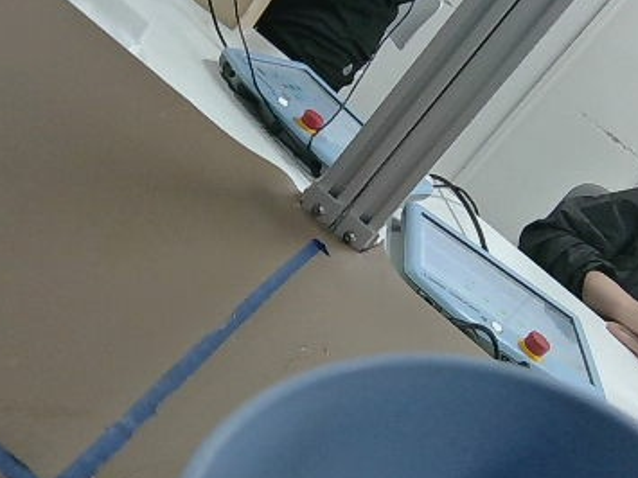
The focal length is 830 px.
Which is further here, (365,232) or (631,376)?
(631,376)

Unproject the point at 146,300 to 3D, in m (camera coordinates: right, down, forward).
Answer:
(-0.092, 0.033, 0.448)

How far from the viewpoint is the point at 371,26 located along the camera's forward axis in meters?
1.63

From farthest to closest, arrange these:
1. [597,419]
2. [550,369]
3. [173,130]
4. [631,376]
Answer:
[631,376] > [550,369] > [173,130] > [597,419]

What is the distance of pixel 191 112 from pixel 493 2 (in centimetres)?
25.4

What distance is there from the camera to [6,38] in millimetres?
574

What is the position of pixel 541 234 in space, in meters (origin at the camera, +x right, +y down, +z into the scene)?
(0.399, -0.008, 1.475)

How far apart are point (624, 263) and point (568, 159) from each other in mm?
1080

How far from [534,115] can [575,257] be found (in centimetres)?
113.9

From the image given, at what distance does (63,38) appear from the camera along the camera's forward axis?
2.072ft

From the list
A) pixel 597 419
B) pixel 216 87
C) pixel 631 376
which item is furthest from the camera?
pixel 631 376

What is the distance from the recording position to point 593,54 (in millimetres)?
2358

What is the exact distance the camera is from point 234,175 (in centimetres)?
63.4

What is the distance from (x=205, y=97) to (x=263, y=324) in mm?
561

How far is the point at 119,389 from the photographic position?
0.39m

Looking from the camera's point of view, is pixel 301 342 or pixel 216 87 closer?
pixel 301 342

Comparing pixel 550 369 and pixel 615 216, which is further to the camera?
pixel 615 216

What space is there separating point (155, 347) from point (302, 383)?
27.9 cm

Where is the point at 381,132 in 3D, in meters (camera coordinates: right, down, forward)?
(0.047, -0.080, 0.616)

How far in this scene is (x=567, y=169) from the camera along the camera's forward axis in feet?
8.09

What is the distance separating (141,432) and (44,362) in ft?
0.17

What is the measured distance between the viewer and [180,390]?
0.41 meters

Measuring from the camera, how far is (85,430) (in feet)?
1.16
